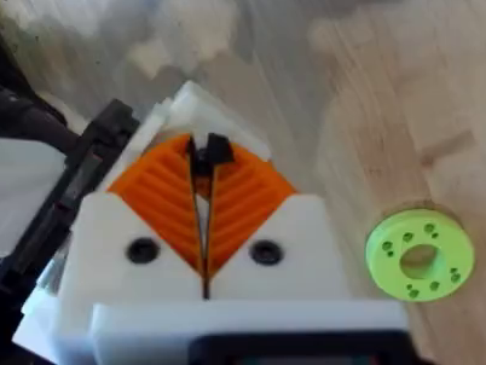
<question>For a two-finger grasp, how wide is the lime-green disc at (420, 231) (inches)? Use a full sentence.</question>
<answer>The real width of the lime-green disc at (420, 231) is roughly 3.6 in.</answer>
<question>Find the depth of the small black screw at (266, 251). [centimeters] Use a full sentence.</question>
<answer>From the lens, the small black screw at (266, 251) is about 13.1 cm away.</answer>
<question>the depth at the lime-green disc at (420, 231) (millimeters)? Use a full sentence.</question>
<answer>From where the picture was taken, the lime-green disc at (420, 231) is about 386 mm away.</answer>
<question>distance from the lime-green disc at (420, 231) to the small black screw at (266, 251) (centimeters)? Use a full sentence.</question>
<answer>The Euclidean distance from the lime-green disc at (420, 231) to the small black screw at (266, 251) measures 31.3 cm.</answer>
